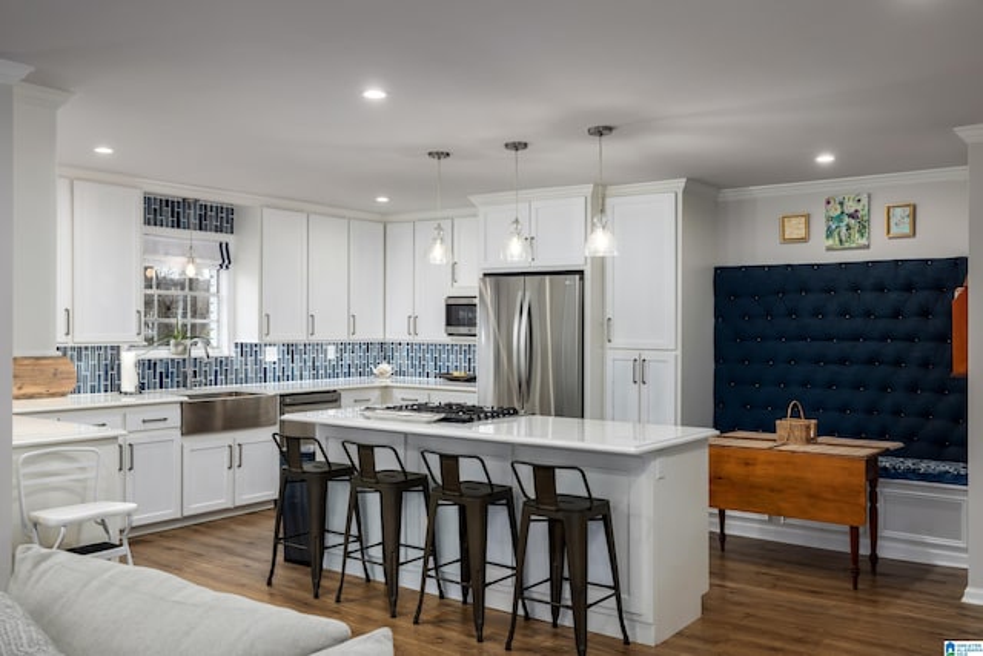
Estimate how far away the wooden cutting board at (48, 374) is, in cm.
426.2
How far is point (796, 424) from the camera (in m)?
5.271
